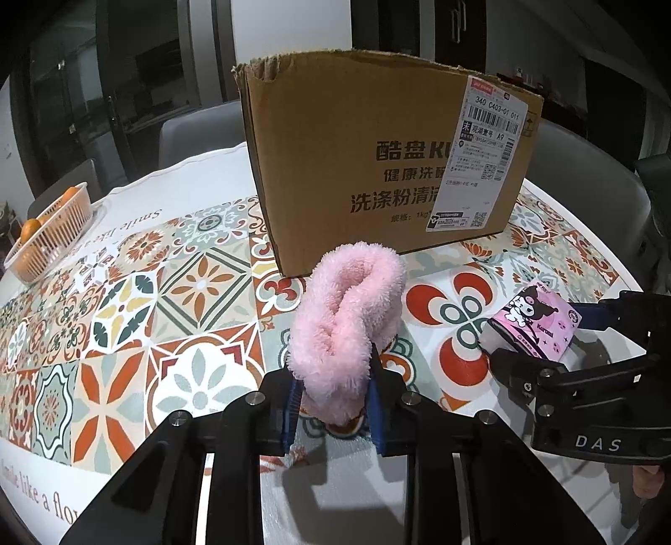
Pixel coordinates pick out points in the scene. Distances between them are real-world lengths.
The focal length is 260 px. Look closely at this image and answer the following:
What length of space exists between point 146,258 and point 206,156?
0.336m

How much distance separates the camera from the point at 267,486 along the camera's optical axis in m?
0.095

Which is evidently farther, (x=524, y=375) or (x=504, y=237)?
(x=504, y=237)

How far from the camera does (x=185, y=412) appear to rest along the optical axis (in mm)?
65

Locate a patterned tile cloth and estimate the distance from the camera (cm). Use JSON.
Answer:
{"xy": [126, 319], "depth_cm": 16.8}

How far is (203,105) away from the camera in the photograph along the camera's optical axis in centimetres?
105.1

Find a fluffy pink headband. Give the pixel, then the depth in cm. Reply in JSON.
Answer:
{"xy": [348, 323], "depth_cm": 9.6}

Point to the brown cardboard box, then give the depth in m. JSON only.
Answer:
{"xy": [378, 164], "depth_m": 0.136}

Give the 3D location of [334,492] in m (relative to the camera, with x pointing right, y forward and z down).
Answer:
(0.001, 0.093, 0.098)

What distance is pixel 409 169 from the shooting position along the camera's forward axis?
0.144 metres

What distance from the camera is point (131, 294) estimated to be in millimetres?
187

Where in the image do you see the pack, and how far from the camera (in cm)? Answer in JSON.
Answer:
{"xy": [537, 323], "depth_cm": 11.4}

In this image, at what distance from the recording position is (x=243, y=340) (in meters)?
0.155

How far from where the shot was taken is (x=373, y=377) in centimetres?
8.8

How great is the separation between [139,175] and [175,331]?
155.7cm

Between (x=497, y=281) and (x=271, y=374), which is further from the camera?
(x=497, y=281)

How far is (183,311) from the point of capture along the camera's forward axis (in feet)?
0.568

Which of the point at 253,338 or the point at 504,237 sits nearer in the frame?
the point at 253,338

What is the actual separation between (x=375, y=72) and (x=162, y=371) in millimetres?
216

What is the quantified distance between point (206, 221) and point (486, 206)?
28.3 cm

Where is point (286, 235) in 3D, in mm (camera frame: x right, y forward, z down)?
(-29, 158, -31)
